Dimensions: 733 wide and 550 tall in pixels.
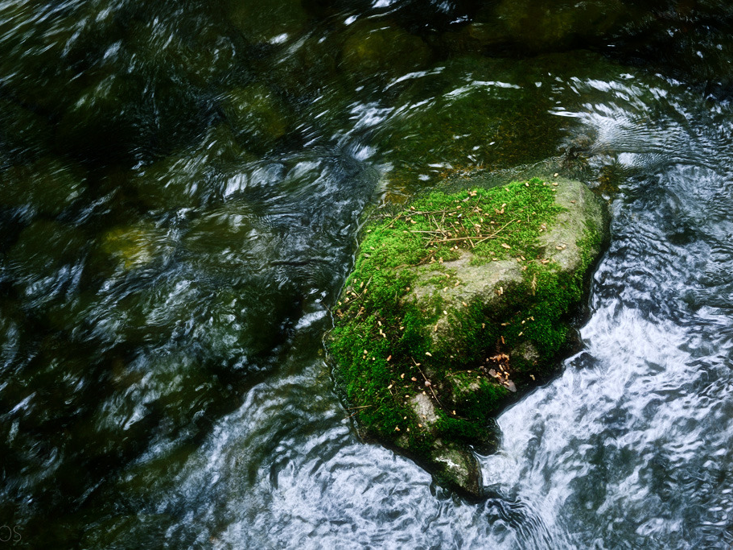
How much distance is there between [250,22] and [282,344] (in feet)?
12.6

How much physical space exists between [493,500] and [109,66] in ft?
18.6

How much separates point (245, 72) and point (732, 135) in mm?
4640

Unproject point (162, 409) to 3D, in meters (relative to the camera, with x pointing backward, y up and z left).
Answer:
(-3.88, -0.97, 1.46)

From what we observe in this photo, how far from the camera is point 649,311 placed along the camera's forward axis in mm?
3709

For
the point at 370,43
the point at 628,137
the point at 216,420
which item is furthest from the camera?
the point at 370,43

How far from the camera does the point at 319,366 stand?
3.86 m

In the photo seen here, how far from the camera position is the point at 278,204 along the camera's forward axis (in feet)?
15.8

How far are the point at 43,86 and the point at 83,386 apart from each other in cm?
364

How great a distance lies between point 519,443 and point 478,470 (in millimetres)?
316

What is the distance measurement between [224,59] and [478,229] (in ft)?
11.6

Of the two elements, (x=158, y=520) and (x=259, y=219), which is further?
(x=259, y=219)

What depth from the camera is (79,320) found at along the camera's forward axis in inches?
176

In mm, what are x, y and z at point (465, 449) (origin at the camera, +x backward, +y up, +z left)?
(-3370, -1101, -625)

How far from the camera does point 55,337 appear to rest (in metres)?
4.46

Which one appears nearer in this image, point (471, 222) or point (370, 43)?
point (471, 222)

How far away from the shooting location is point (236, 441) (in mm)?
3676

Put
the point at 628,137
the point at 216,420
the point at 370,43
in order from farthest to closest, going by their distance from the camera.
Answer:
the point at 370,43, the point at 628,137, the point at 216,420

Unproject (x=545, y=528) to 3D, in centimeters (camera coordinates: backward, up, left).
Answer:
(-309, -147, -103)

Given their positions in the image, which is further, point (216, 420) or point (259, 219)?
point (259, 219)

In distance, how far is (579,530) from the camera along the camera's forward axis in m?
3.05

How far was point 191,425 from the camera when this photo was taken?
3.79m

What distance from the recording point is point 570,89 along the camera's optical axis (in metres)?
4.87
